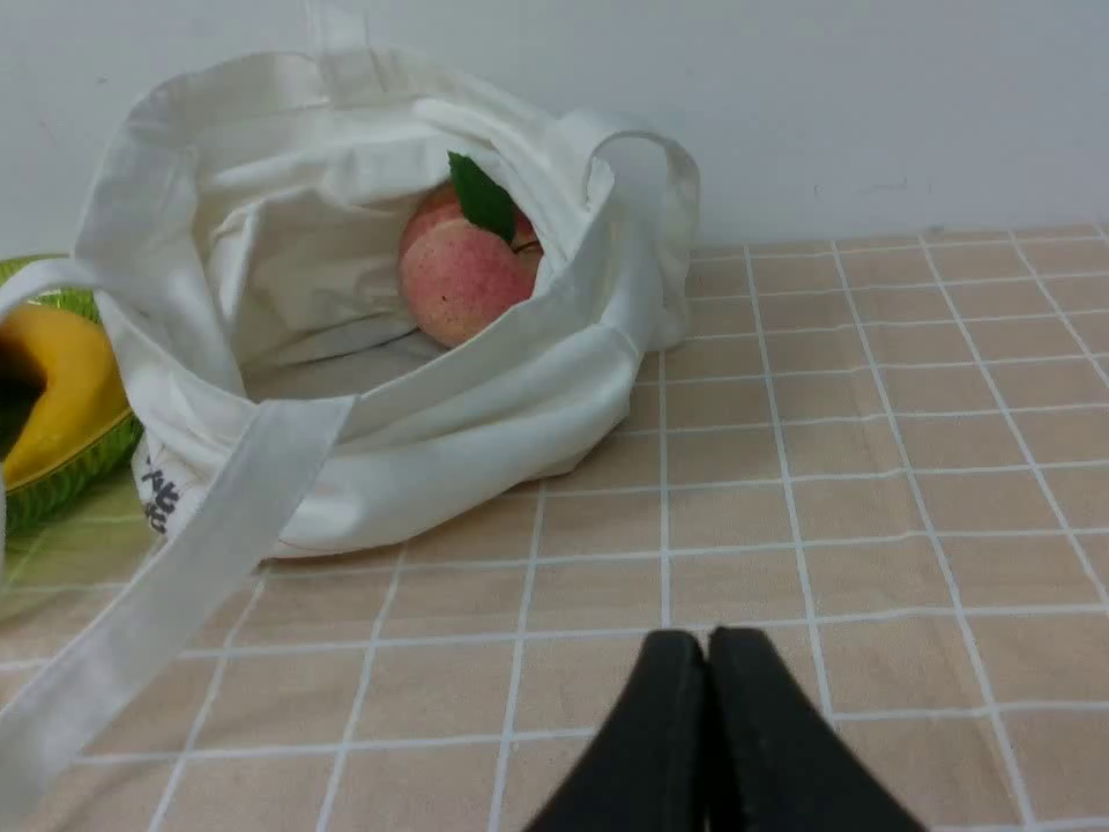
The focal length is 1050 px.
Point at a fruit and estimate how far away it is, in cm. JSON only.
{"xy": [466, 267], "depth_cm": 46.9}
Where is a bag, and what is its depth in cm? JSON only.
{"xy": [337, 435], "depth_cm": 33.3}
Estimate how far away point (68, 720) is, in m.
0.31
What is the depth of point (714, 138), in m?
0.57
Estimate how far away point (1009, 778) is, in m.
0.30
